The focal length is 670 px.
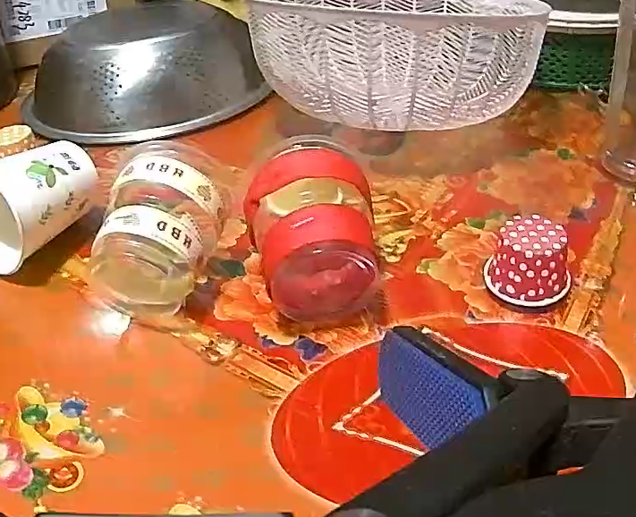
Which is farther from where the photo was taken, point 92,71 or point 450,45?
point 92,71

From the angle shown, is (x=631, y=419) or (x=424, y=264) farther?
(x=424, y=264)

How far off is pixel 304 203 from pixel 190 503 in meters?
0.147

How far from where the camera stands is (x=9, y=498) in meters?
0.251

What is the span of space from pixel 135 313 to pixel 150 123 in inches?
8.87

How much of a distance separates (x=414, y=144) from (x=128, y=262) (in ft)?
0.843

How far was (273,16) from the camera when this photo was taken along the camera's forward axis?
419mm

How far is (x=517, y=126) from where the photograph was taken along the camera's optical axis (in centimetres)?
50.8

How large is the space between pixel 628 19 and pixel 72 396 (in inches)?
15.67

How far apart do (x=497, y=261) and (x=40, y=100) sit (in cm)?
43.3

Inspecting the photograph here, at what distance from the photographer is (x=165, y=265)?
0.320 metres

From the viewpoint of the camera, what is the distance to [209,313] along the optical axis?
1.148 ft

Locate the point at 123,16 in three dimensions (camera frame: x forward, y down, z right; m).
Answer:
(0.587, -0.231, -0.181)

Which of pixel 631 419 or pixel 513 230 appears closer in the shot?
pixel 631 419

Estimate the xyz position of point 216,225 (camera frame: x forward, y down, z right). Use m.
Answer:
(0.346, -0.017, -0.053)

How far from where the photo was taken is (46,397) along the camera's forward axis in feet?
0.983

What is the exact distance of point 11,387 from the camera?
0.995ft

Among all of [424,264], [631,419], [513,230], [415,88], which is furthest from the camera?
[415,88]

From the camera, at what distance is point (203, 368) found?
1.040ft

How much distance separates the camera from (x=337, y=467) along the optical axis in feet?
0.886

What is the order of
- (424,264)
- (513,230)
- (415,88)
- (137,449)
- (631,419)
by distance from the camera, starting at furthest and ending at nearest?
(415,88)
(424,264)
(513,230)
(137,449)
(631,419)

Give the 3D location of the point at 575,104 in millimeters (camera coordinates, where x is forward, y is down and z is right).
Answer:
(537, -124, 228)

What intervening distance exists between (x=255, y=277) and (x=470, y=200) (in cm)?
15.2
